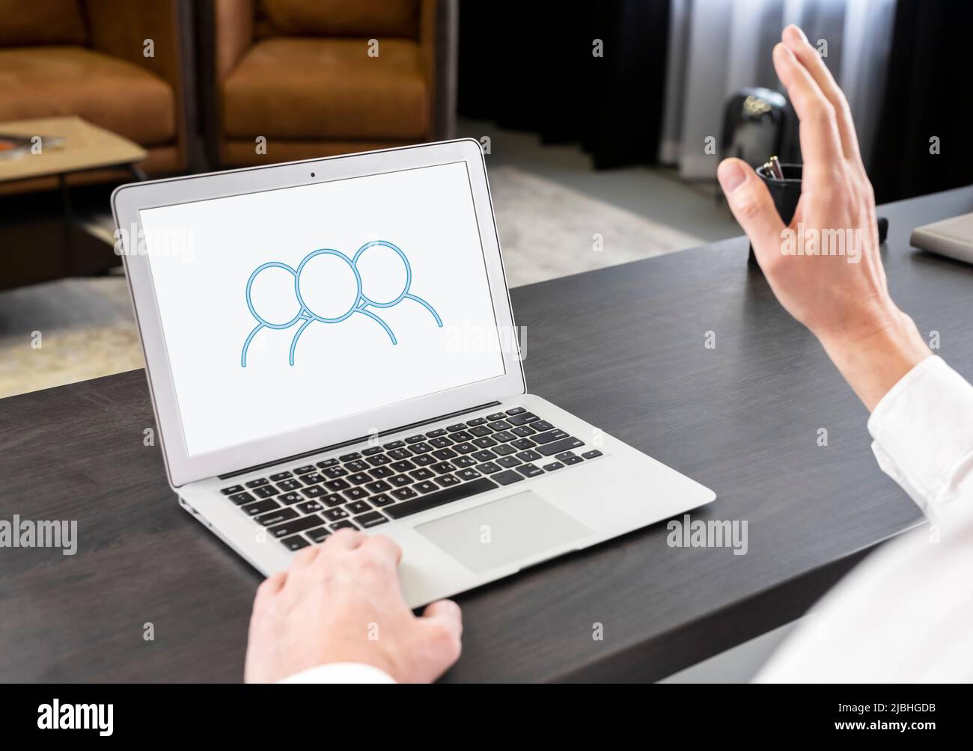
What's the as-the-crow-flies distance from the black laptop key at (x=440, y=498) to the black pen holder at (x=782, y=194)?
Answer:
2.0 feet
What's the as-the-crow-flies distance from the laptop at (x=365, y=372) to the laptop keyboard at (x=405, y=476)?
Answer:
0.3 feet
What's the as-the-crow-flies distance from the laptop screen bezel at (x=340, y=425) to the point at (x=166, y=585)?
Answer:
0.7 feet
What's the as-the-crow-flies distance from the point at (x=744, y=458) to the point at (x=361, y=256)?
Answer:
1.1 feet
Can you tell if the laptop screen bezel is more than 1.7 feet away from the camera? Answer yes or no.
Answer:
yes
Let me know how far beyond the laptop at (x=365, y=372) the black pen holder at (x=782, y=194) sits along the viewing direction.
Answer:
1.2 feet
